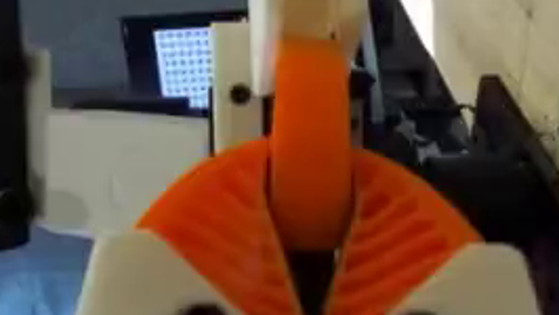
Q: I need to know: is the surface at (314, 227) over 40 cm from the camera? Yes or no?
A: No
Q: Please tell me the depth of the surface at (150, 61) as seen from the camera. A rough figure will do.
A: 210 cm
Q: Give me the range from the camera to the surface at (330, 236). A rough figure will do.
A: 17 cm
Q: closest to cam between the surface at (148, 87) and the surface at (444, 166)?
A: The surface at (444, 166)
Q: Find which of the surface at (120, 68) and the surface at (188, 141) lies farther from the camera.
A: The surface at (120, 68)
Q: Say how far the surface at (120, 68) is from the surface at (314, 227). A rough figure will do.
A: 332 cm
